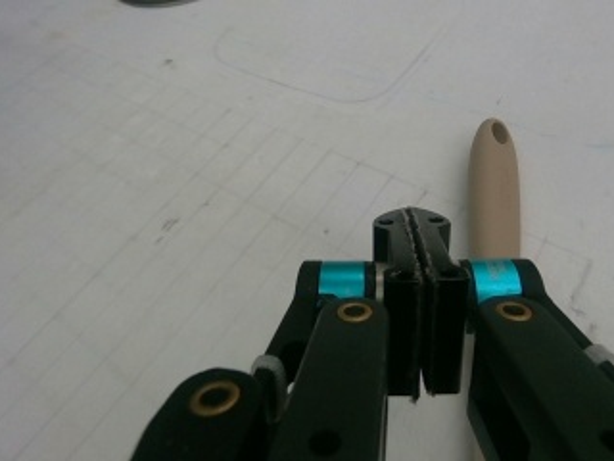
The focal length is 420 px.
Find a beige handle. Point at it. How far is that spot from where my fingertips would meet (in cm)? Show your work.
Where the fingertips would meet: at (397, 254), depth ≈ 11.2 cm
Beige handle: at (492, 158), depth ≈ 18.7 cm
Ahead = object depth − fingertip depth = 18.7 − 11.2 = 7.5 cm
Right of the fingertips ≈ 4.8 cm
Down from the fingertips ≈ -3.8 cm
Total distance = √(ahead² + right² + down²) = √(7.5² + 4.8² + (-3.8)²) = 9.7 cm
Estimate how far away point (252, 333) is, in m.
0.176
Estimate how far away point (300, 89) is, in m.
0.257
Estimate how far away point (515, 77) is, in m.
0.236
